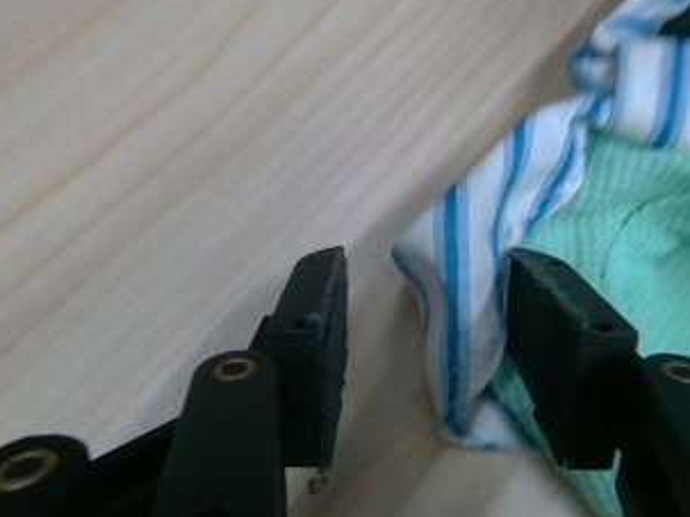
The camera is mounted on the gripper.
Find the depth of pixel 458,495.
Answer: 10.5 centimetres, roughly.
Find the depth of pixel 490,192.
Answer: 8.9 centimetres, roughly.
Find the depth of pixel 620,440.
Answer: 6.8 centimetres, roughly.
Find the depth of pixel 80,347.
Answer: 11.7 centimetres, roughly.
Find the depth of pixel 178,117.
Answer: 13.8 centimetres, roughly.
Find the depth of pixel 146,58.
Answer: 14.5 centimetres, roughly.
